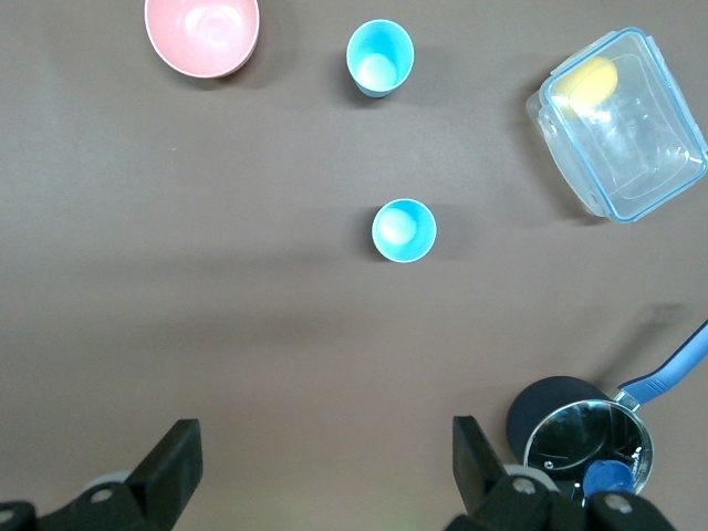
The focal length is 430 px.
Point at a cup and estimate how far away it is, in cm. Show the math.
Pixel: (379, 49)
Opposite edges: (351, 75), (409, 36)
Size in pixels = √((409 - 351)² + (75 - 36)²) = 70 px
Actual size ≈ 8.4 cm
Distance = focal length × actual size / size in pixels = 430 × 8.4 / 70 = 51.6 cm
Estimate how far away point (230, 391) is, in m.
0.630
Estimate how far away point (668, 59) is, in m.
0.552
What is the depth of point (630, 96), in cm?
50.7
